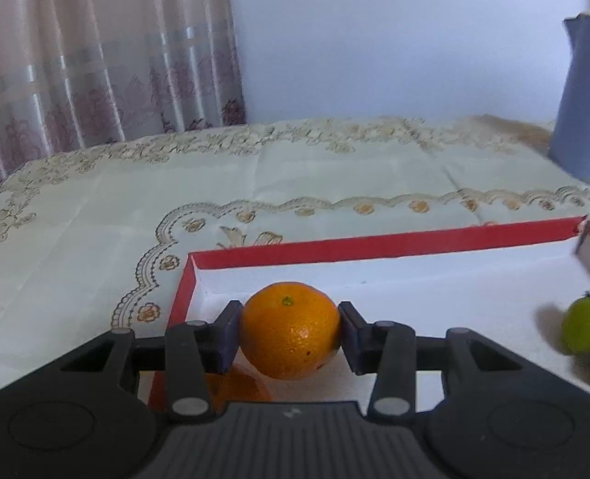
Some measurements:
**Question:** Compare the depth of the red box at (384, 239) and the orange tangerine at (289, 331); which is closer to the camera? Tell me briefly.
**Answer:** That's the orange tangerine.

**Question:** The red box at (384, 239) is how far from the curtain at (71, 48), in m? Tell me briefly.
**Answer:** Close to 0.838 m.

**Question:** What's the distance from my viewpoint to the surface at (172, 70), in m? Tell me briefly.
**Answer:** Maybe 0.919 m.

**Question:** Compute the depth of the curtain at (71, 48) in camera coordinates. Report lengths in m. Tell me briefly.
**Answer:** Approximately 0.595 m.

